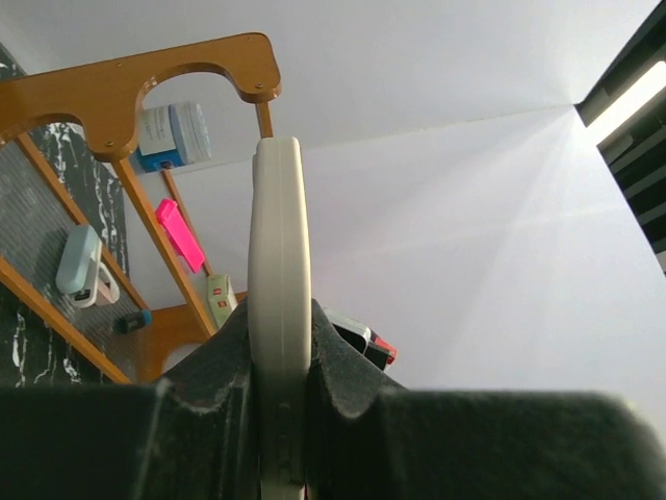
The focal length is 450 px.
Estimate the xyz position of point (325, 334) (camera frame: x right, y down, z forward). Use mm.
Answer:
(-2, 20, 107)

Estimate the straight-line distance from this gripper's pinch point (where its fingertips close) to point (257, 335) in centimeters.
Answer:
5.8

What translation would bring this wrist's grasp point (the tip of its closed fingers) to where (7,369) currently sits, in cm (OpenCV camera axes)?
(-29.3, 9.5, 24.7)

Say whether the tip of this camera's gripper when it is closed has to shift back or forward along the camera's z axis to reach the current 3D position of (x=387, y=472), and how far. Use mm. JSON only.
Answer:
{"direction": "back", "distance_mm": 113}

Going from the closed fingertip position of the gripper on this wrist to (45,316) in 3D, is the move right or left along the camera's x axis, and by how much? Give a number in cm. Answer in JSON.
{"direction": "left", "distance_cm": 28.5}

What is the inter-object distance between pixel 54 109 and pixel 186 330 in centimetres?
47.9

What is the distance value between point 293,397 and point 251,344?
15mm

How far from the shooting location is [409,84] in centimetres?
82.9

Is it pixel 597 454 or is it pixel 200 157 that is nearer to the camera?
pixel 597 454

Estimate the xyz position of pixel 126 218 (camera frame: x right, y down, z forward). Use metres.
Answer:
(-0.398, -0.061, 0.831)

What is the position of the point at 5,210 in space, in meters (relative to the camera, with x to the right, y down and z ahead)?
(-0.329, -0.039, 0.419)

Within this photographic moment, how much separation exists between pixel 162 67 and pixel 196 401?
0.434 meters

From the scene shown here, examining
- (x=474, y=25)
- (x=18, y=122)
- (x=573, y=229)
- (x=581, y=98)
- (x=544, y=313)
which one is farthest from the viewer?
(x=581, y=98)

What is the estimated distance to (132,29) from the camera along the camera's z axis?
56.6cm

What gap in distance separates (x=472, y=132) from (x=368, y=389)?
38.16 inches

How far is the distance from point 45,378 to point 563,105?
106.2cm

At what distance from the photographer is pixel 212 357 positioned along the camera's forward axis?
0.091m

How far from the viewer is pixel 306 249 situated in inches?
3.83

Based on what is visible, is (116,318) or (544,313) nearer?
(116,318)

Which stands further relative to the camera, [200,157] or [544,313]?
[544,313]

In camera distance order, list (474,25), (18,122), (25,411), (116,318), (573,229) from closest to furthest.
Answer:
(25,411) → (18,122) → (116,318) → (474,25) → (573,229)

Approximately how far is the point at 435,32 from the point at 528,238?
1.357 ft

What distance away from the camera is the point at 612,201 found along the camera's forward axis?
91.9 cm

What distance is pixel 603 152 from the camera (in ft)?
8.329

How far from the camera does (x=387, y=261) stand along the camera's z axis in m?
0.865

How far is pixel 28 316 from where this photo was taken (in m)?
0.447

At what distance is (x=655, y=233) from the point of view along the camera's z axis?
7.721 feet
